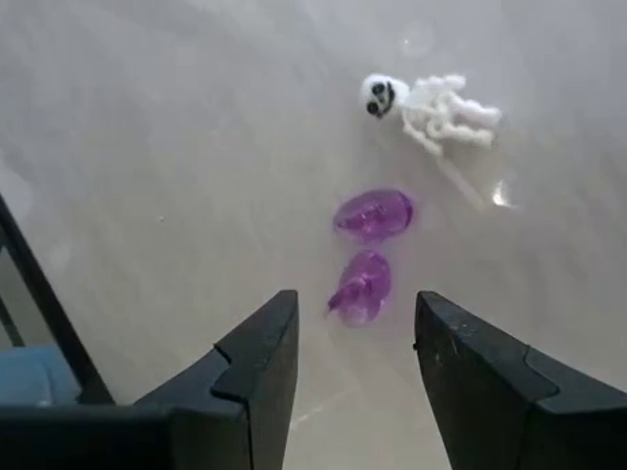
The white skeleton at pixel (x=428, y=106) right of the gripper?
yes
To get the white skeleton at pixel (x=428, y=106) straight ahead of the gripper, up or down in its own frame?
up
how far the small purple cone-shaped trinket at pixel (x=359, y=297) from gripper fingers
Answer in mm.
20
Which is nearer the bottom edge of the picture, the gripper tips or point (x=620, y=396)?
point (x=620, y=396)
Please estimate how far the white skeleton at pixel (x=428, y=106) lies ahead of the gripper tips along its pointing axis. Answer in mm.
15
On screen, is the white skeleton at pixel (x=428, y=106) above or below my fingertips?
above
